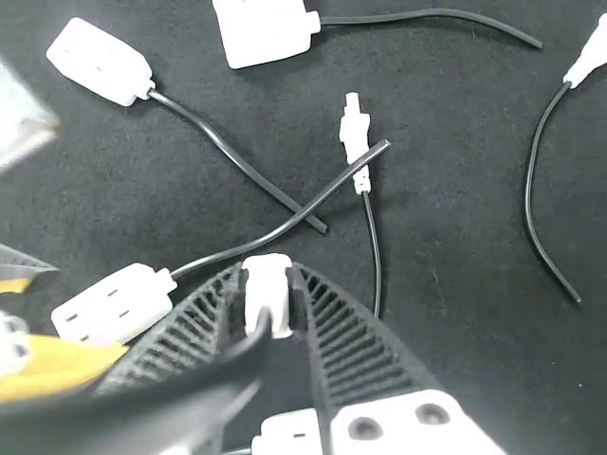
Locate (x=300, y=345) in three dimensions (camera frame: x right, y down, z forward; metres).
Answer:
(0.001, 0.061, 0.213)

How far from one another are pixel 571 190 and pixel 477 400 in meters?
0.117

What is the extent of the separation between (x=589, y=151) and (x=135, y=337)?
9.99 inches

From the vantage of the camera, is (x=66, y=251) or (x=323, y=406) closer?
(x=323, y=406)

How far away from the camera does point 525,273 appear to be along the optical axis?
213 millimetres

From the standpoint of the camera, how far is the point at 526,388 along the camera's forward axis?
201mm

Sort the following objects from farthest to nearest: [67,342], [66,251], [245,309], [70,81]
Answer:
[70,81], [66,251], [67,342], [245,309]

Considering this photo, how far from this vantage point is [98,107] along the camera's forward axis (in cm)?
25.4

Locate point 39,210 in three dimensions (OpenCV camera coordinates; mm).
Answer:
(-143, -6, 240)

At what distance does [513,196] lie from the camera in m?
0.224

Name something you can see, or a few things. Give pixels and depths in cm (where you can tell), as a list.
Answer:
- held plug [267,301]: 12.1 cm
- black cord [286,226]

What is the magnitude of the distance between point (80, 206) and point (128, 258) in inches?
1.66

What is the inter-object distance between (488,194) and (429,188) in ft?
0.099

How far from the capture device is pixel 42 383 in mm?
147

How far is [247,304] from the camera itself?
0.394 feet

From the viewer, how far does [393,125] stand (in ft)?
0.781

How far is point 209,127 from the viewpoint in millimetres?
243

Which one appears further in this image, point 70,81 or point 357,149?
point 70,81
